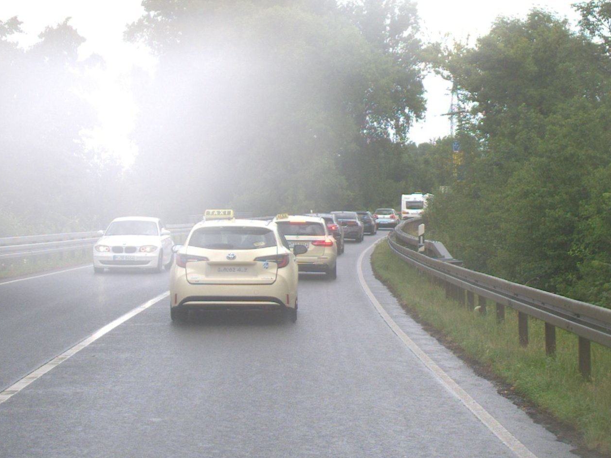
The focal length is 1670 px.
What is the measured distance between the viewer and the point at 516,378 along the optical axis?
49.5 feet

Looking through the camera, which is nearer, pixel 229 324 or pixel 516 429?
pixel 516 429

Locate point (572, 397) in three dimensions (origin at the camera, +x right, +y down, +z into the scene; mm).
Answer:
(2082, 1305, 13021)

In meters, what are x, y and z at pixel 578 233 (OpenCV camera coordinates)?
(4.22, 0.07, 25.82)

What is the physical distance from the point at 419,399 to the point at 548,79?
37443 mm

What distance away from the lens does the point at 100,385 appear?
14.6 metres

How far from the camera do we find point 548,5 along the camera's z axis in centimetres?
5676

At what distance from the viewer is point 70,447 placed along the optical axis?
35.7 feet

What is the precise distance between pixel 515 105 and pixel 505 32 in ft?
14.8

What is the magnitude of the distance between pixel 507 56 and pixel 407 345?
2880 centimetres

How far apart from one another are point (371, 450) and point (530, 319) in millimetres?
10895

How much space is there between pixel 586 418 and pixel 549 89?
38.4 meters

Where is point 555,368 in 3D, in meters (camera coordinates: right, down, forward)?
(2.37, 1.31, 15.82)

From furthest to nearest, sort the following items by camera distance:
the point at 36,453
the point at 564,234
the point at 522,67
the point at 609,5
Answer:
the point at 522,67 > the point at 609,5 > the point at 564,234 > the point at 36,453

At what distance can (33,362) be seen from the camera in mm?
16895

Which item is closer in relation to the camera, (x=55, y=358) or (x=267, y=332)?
(x=55, y=358)

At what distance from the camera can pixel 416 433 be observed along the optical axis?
11.6m

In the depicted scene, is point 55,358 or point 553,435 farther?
point 55,358

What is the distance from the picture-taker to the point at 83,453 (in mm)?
10526

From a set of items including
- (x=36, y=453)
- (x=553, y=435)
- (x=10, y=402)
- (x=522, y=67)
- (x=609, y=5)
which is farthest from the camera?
(x=522, y=67)

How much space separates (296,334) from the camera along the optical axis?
69.2 feet

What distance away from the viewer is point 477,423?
12.2 metres

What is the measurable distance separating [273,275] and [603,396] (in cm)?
937
